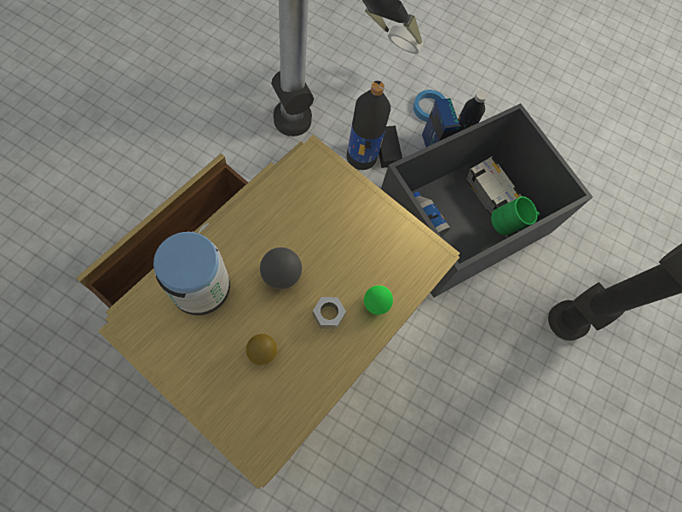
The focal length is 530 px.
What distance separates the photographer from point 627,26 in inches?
70.19

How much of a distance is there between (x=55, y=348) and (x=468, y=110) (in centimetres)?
120.8

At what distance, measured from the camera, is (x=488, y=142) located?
1458mm

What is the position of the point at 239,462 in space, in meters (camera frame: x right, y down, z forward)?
(-0.124, 0.254, 0.653)

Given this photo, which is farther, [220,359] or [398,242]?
[398,242]

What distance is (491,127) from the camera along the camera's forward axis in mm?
1372

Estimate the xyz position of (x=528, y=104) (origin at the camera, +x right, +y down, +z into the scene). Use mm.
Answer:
(575, -465, 1635)

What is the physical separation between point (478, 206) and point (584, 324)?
1.366ft

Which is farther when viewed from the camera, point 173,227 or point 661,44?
point 661,44

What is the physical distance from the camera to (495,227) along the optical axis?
1356mm

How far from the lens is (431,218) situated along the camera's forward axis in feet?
4.58

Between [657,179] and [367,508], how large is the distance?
49.01 inches

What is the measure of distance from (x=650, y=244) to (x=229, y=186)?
116.7 cm

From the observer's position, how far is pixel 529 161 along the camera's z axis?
141.5 cm

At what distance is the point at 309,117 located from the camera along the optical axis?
1512 millimetres

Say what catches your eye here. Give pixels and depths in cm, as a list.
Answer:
- bottle (472, 111): 143.8 cm
- nut (333, 304): 71.7 cm
- box (441, 122): 140.2 cm

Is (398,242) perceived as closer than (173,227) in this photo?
Yes

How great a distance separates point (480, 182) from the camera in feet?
4.71
